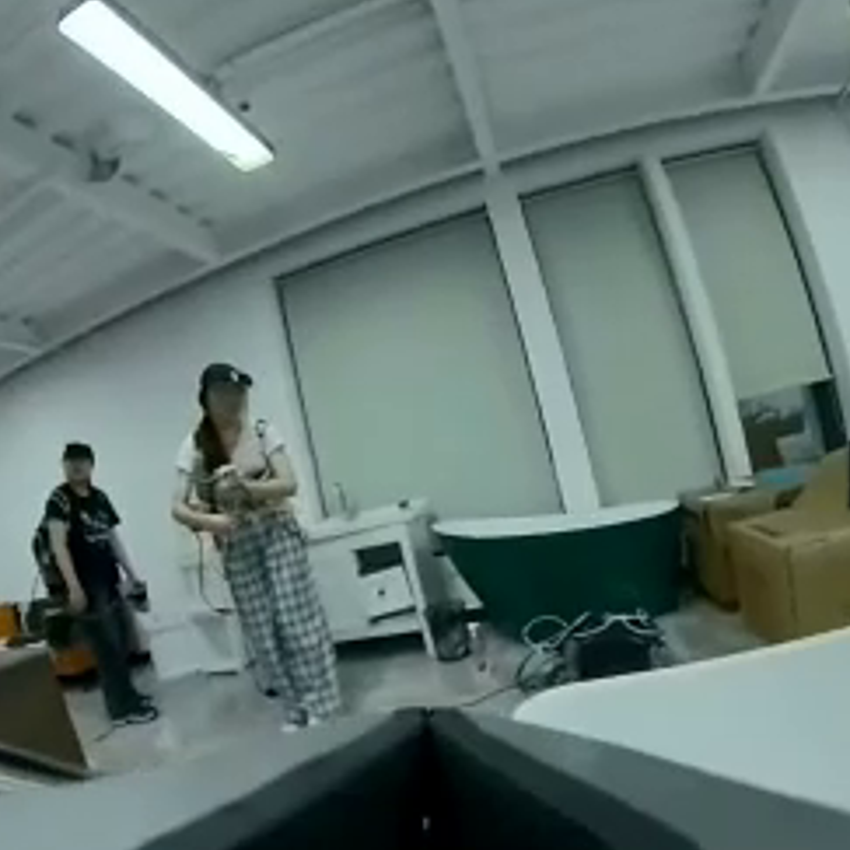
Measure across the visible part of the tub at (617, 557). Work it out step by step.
Real span ≈ 113.4 cm
Edges: (464, 579), (680, 558)
Span in pixels = √((680 − 464)² + (579 − 558)²) = 217 px
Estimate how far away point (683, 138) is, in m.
2.97
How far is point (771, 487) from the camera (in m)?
2.27
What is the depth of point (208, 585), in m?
3.26
